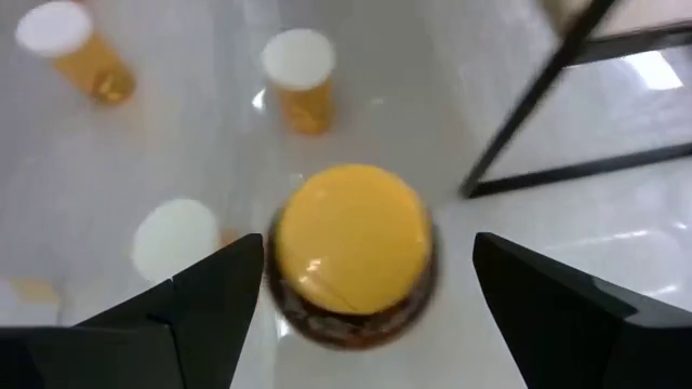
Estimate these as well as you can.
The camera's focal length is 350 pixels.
How far left or right of the fingertips is the yellow cap at (351, 251)?
0.8 cm to the left
